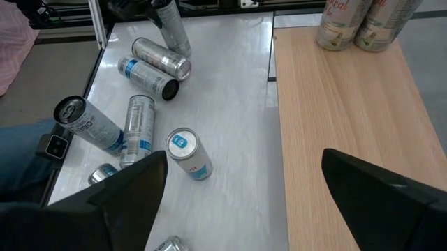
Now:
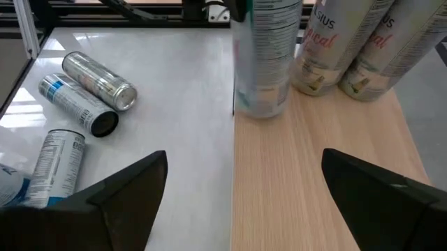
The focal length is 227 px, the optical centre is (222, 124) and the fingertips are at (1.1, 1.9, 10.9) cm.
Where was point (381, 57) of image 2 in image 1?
[383, 13]
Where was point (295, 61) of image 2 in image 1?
[320, 26]
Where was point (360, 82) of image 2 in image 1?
[369, 36]
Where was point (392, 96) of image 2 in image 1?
[396, 45]
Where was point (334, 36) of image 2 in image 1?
[348, 1]
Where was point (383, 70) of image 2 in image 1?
[385, 24]
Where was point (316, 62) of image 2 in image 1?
[336, 22]
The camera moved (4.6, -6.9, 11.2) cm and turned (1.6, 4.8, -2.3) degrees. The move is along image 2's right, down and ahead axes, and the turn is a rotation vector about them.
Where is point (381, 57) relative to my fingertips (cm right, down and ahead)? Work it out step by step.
In image 1: (383, 13)
Lens distortion: small
With the camera's turn undone = (383, 13) rotated by (-1.6, -4.8, 2.3) degrees = (358, 32)
Parallax in y = 32 − 57 = -25 px
Pixels from centre = 32 − 124 = -92 px
Depth = (focal length × move down − pixels from centre × move ahead) / parallax = (227 × (-6.9) − (-92) × 11.2) / (-25) = (-1566.3 − (-1030.4)) / (-25) = -535.9 / (-25) = 21.4 cm
Right of the camera ≈ 15.2 cm
Down from the camera ≈ -6.4 cm
From the fingertips = (right, down, depth) − fingertips = (15.2, -6.4, 21.4) − (1.1, 1.9, 10.9) = (14.1, -8.3, 10.5) cm
Would closing now pinch that exact spot? no
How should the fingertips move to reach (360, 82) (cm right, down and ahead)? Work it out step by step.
In image 1: (369, 36)
Lens distortion: small, but the shift is too small to rely on once the turn is undone
Depth ≈ 24.6 cm
Right of the camera = (x − centre x) × depth / focal length = (360 − 222) × 24.6 / 227 = 15.0 cm
Down from the camera = (y − centre y) × depth / focal length = (82 − 124) × 24.6 / 227 = -4.6 cm
From the fingertips = (right, down, depth) − fingertips = (15.0, -4.6, 24.6) − (1.1, 1.9, 10.9) = (13.9, -6.5, 13.7) cm
Would closing now pinch that exact spot? no
